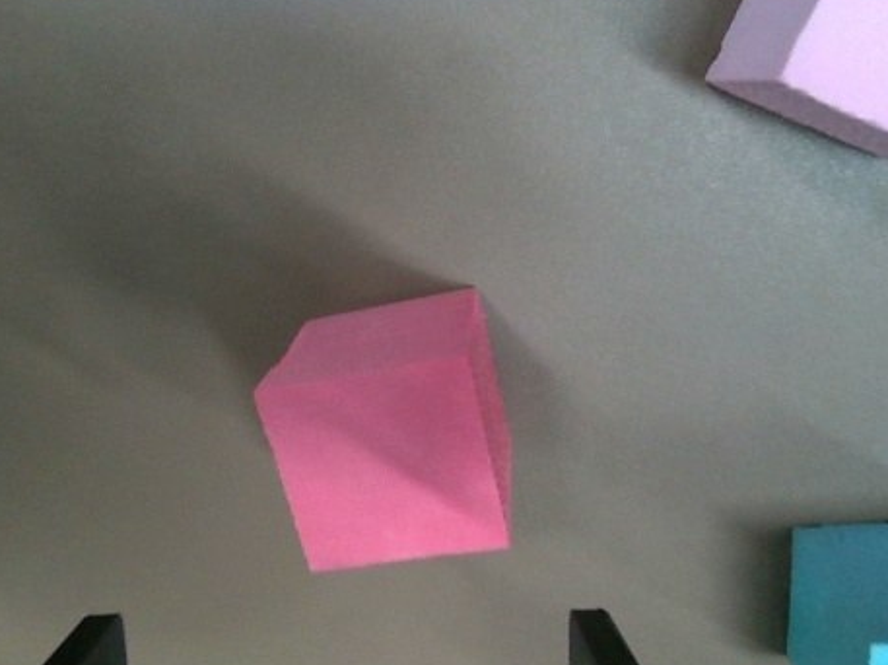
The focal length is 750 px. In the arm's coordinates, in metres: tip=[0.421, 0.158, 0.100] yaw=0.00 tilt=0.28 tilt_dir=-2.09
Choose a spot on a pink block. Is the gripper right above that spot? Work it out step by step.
Pink block: at (383, 417)
Where the gripper would land: (380, 508)
Offset right in the image ~ 0.001 m
Offset up in the image ~ 0.028 m
Image right, in the arm's axes = (cos(yaw), sin(yaw)) = (cos(0.00), sin(0.00)) = (1.000, 0.000)
Image up, in the arm's axes = (-sin(yaw), cos(yaw)) = (0.000, 1.000)
Move = offset right * image right + offset up * image up = 0.001 * (1.000, 0.000) + 0.028 * (0.000, 1.000) = (0.001, 0.028) m
Target = tip + move = (0.421, 0.158) + (0.001, 0.028) = (0.422, 0.186) m
Distance to move = sqrt(0.001**2 + 0.028**2) = 0.028 m
Lined up (within 0.02 m)? 0.028 >= 0.02, so no
